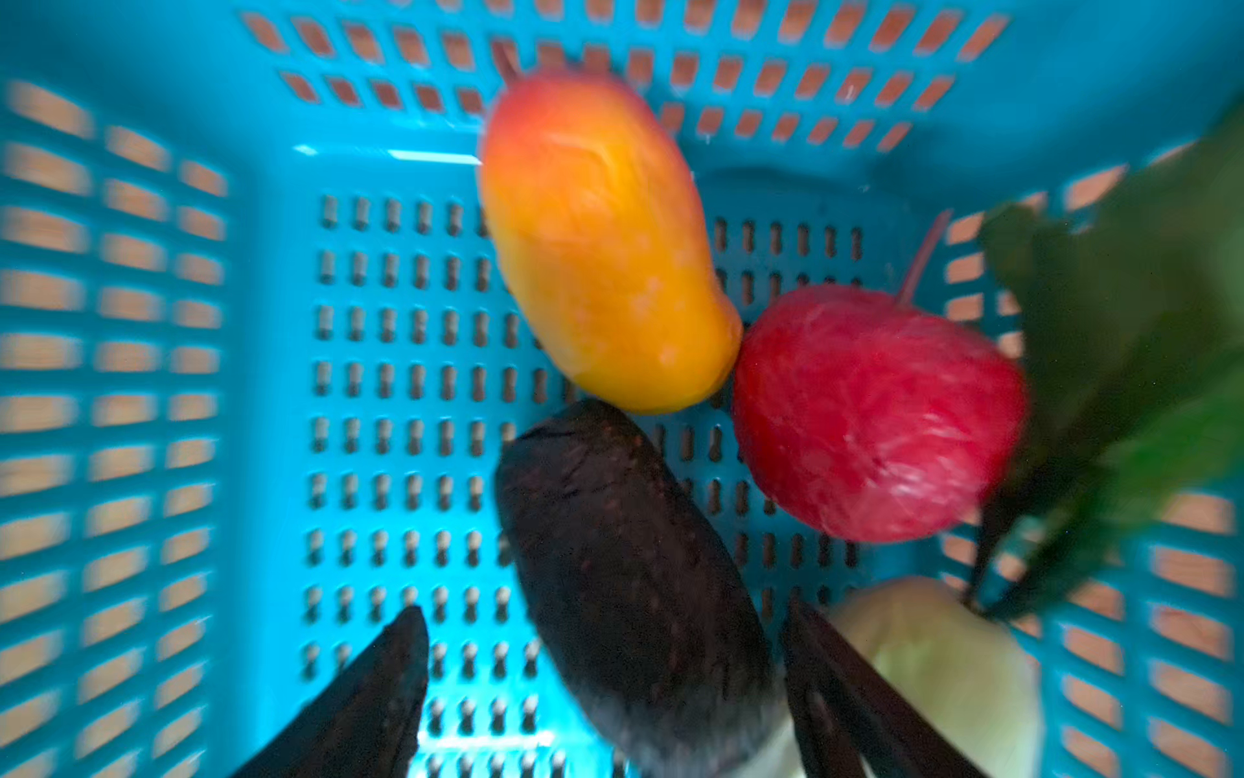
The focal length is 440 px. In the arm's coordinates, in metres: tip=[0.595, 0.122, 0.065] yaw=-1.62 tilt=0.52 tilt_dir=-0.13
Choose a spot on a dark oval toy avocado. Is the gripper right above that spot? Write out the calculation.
Dark oval toy avocado: at (626, 552)
Going straight down, the gripper lands at: (602, 624)
Error right in the image ≈ 0.004 m
Error up in the image ≈ 0.016 m
Image right, in the arm's axes = (cos(yaw), sin(yaw)) = (cos(-1.62), sin(-1.62)) = (-0.049, -0.999)
Image up, in the arm's axes = (-sin(yaw), cos(yaw)) = (0.999, -0.049)
Move = error right * image right + error up * image up = 0.004 * (-0.049, -0.999) + 0.016 * (0.999, -0.049) = (0.016, -0.005) m
Target = tip + move = (0.595, 0.122) + (0.016, -0.005) = (0.611, 0.117) m
Length of the move = sqrt(0.016^2 + (-0.005)^2) = 0.017 m
Lined up (within 0.02 m)? 0.017 < 0.02, so yes
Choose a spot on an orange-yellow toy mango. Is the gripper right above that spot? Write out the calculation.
Orange-yellow toy mango: at (600, 248)
Going straight down, the gripper lands at: (602, 624)
Error right in the image ≈ -0.002 m
Error up in the image ≈ 0.073 m
Image right, in the arm's axes = (cos(yaw), sin(yaw)) = (cos(-1.62), sin(-1.62)) = (-0.049, -0.999)
Image up, in the arm's axes = (-sin(yaw), cos(yaw)) = (0.999, -0.049)
Move = error right * image right + error up * image up = -0.002 * (-0.049, -0.999) + 0.073 * (0.999, -0.049) = (0.073, -0.002) m
Target = tip + move = (0.595, 0.122) + (0.073, -0.002) = (0.668, 0.120) m
Length of the move = sqrt(0.073^2 + (-0.002)^2) = 0.073 m
Lined up (within 0.02 m)? 0.073 >= 0.02, so no
